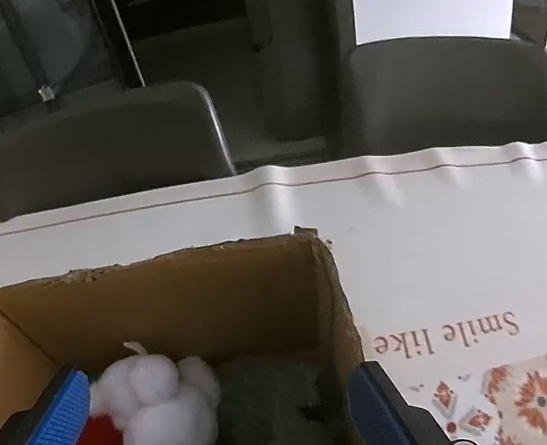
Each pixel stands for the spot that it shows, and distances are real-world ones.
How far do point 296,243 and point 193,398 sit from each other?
13.0cm

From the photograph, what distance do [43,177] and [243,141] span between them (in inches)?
51.52

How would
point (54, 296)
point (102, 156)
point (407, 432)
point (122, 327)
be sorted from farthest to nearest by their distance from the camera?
point (102, 156) → point (122, 327) → point (54, 296) → point (407, 432)

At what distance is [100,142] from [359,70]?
352 mm

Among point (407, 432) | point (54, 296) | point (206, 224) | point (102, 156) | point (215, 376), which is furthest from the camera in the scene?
point (102, 156)

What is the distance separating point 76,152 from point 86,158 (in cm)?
1.7

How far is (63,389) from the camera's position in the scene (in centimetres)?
9.0

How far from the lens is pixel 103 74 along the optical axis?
1.300 metres

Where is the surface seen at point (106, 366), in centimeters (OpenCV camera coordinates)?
(-14.0, 12.1, 31.0)

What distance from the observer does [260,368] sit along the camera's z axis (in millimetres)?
274

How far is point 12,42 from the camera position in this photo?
3.737 feet

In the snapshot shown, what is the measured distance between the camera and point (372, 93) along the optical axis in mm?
519

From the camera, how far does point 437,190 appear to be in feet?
1.502

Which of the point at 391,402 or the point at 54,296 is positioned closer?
the point at 391,402

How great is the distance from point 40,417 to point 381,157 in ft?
1.593

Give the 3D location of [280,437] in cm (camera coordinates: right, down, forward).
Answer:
(0.7, 12.5, 21.8)

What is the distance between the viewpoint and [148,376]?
242 mm

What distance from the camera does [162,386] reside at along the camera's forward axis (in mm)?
243

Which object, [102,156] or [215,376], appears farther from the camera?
[102,156]

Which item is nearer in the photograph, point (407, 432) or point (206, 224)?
point (407, 432)

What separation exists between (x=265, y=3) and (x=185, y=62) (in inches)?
51.82

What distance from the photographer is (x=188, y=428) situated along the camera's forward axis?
0.237 m

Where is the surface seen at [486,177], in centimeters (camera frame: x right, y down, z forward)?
(26.9, -6.0, 46.4)
